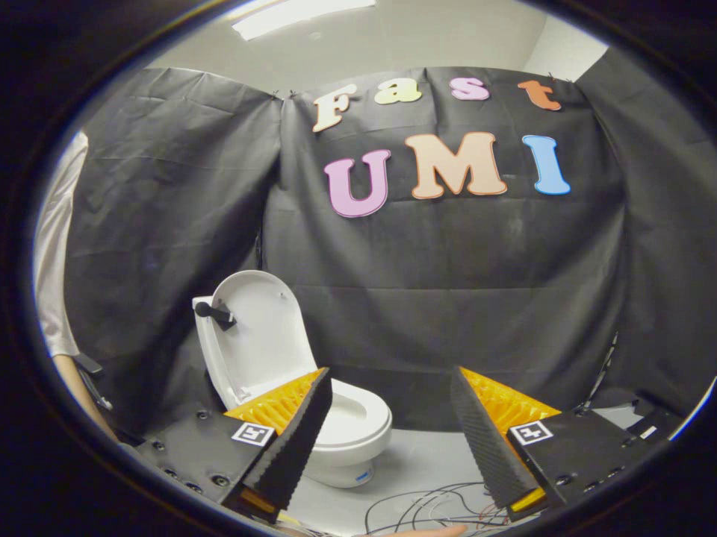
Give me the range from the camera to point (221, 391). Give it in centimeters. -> That's 56.6 cm.
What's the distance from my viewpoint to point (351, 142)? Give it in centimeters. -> About 90.0 cm from the camera.
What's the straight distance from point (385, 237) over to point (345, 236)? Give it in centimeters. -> approx 16.7 cm
